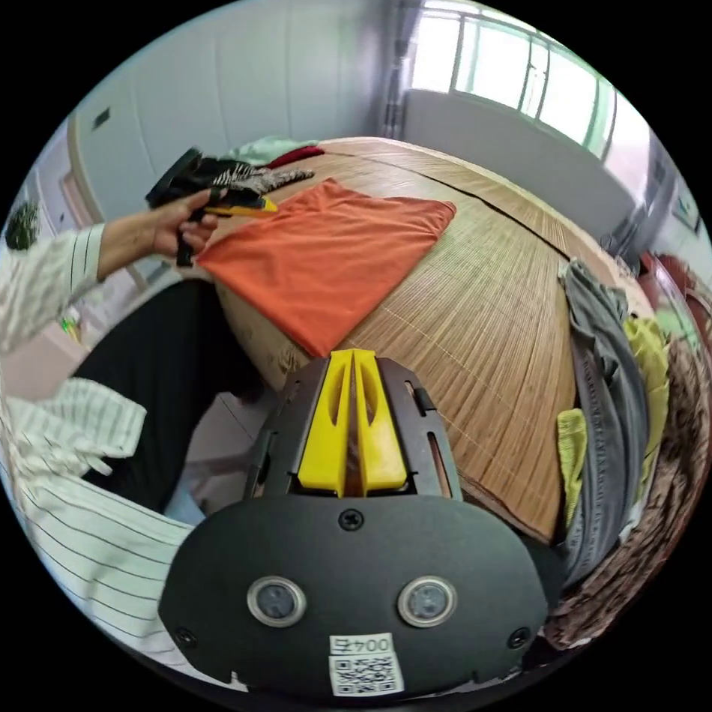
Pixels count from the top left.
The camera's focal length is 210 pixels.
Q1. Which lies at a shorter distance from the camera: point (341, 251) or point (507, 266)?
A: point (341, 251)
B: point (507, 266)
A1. A

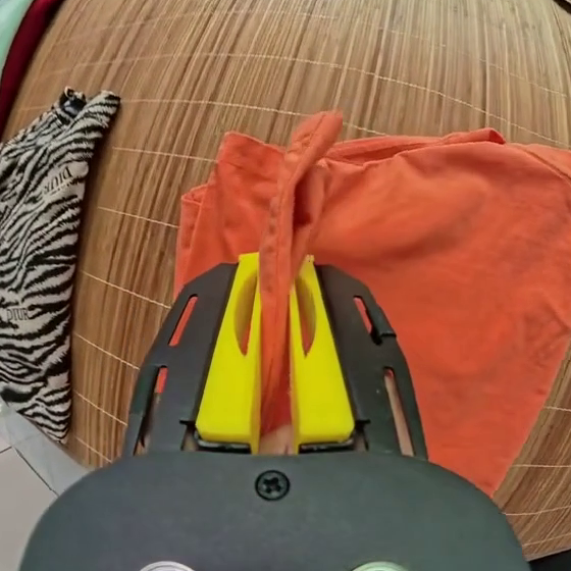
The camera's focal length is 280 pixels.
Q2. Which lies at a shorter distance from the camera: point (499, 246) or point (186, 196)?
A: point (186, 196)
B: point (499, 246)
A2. B

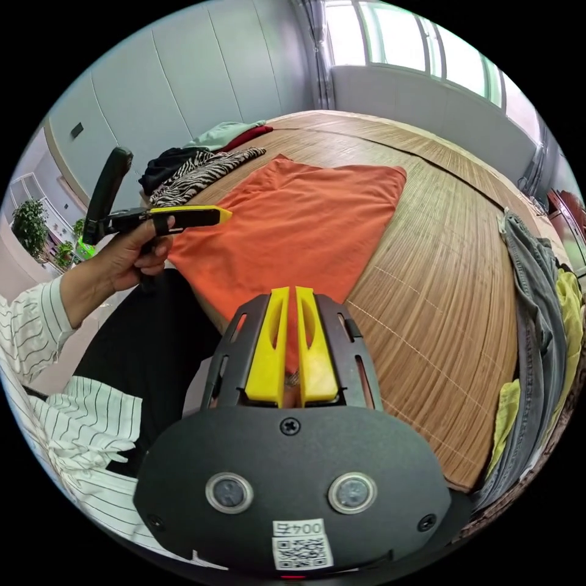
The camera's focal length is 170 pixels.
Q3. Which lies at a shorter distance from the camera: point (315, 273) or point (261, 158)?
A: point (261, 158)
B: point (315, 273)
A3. B

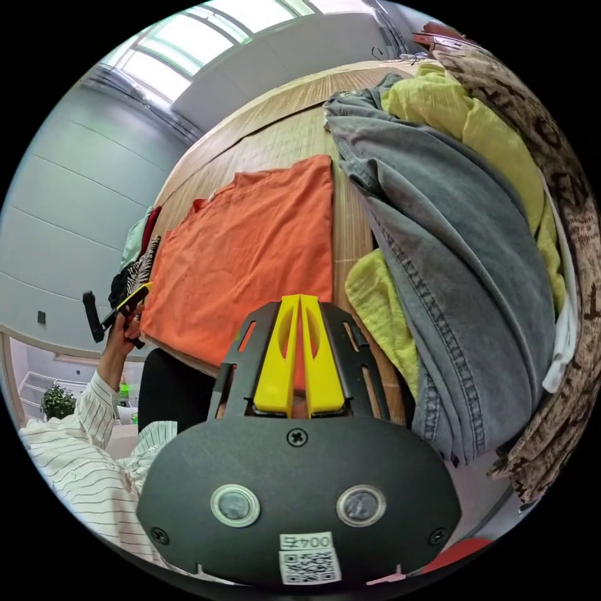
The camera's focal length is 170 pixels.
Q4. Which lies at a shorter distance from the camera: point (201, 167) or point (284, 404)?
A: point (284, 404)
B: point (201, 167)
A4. A

